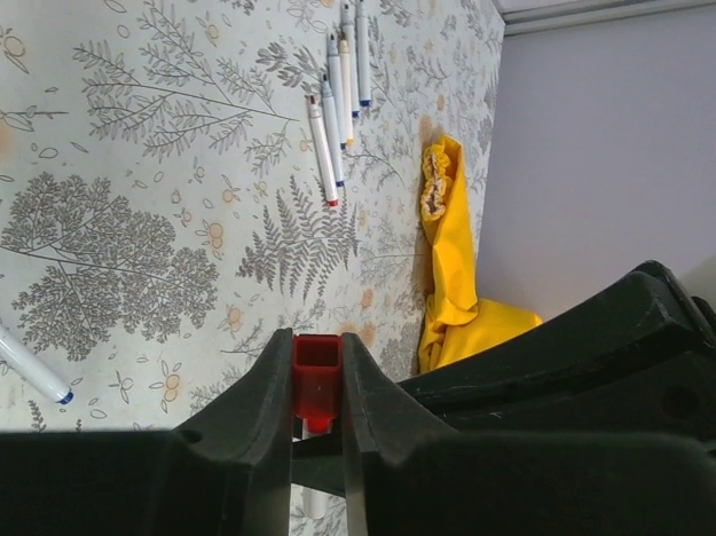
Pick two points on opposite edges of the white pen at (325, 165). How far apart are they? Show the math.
Actual span ≈ 8.6 cm
Endpoints: (311, 95), (333, 205)
Span in the image = √((333 - 311)² + (205 - 95)²) = 112 px
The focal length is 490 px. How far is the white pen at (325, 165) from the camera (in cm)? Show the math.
Distance from the camera = focal length × actual span / span in the image = 490 × 8.6 / 112 = 37.6 cm
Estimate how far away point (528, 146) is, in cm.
77.9
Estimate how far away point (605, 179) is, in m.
0.717
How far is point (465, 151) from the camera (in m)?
0.667
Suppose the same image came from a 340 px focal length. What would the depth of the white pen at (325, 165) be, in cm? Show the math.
Distance from the camera = focal length × actual span / span in the image = 340 × 8.6 / 112 = 26.1 cm
